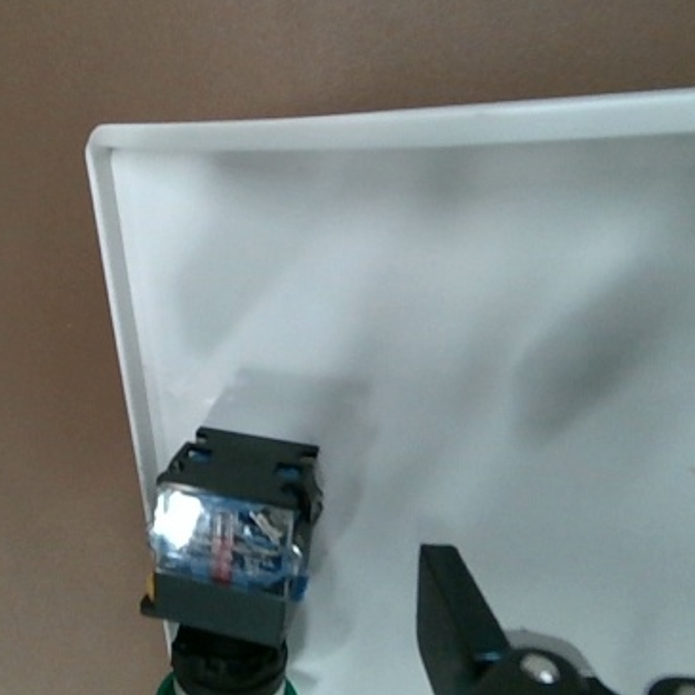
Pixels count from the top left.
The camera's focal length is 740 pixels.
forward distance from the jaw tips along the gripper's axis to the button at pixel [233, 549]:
0.3 in
